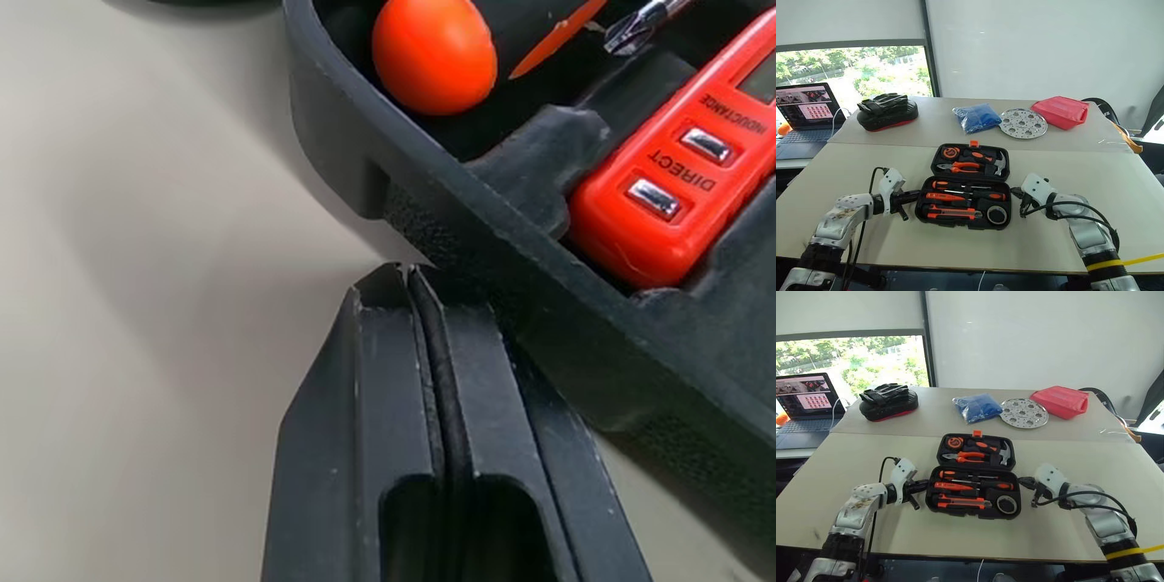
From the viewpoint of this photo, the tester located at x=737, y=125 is 4 in away.
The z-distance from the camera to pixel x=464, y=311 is 3 in.
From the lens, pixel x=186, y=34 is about 5 in away.
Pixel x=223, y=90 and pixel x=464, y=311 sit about 3 in from each other.
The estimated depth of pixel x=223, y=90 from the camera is 5 in.
